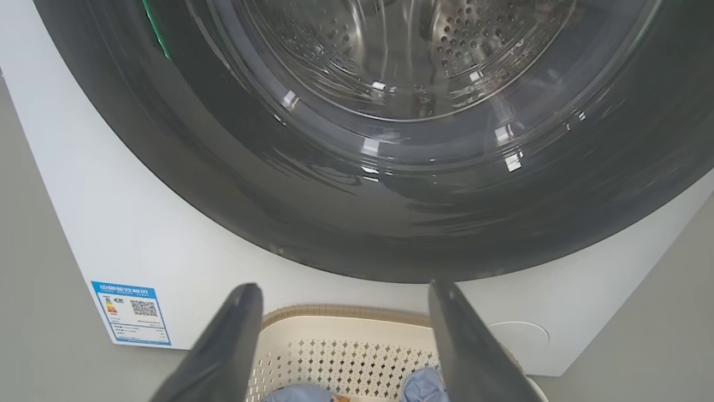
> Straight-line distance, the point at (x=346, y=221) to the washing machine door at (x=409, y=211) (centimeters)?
5.0 centimetres
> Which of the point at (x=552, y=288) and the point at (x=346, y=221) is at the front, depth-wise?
the point at (x=346, y=221)
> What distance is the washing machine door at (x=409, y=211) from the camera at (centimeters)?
33.6 centimetres
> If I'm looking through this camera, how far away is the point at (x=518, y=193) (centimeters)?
32.1 centimetres
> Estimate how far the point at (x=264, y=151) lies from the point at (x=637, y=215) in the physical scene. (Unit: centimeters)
27.9 centimetres
